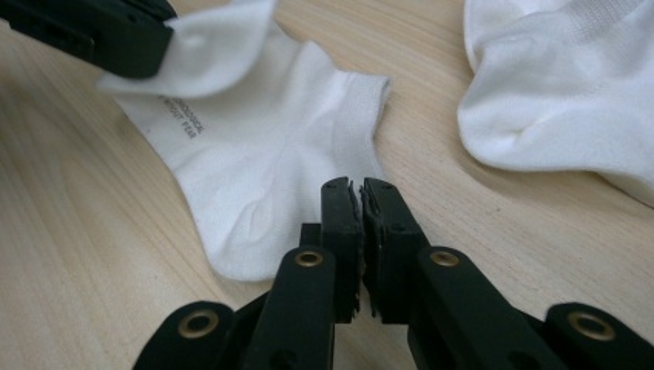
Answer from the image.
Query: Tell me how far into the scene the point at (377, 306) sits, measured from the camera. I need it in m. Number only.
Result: 0.076
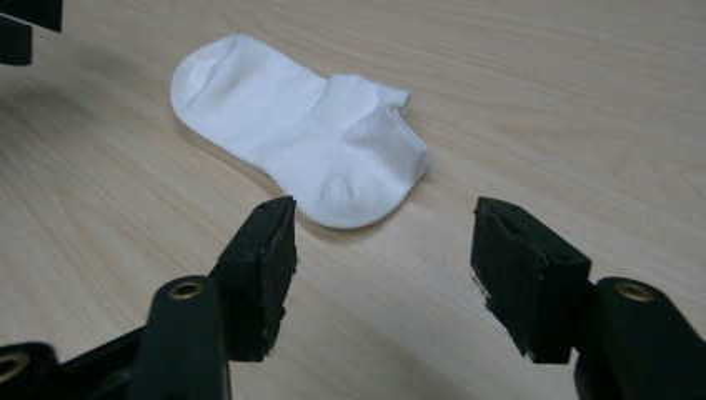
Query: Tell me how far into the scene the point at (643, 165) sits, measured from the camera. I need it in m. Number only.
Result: 0.184
